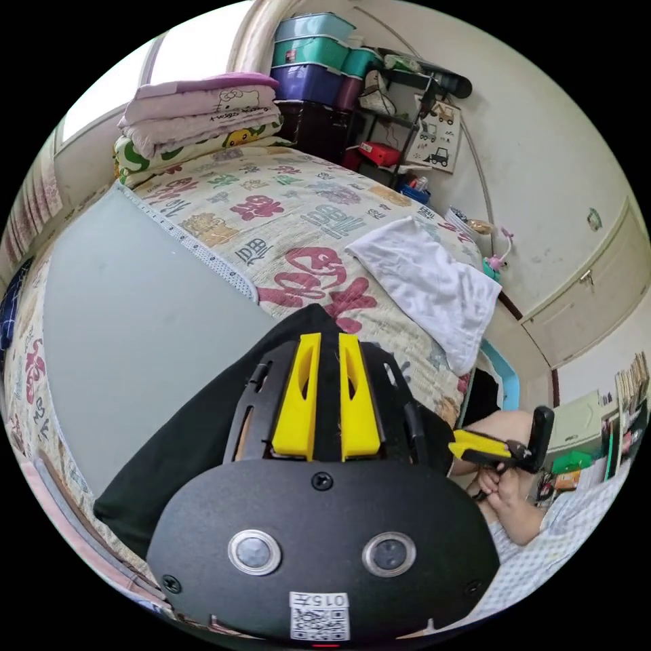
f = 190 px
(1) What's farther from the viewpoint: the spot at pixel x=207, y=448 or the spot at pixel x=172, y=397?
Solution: The spot at pixel x=172, y=397
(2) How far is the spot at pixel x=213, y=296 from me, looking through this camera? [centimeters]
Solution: 31.0 centimeters
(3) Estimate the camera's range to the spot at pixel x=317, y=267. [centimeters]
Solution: 42.3 centimeters
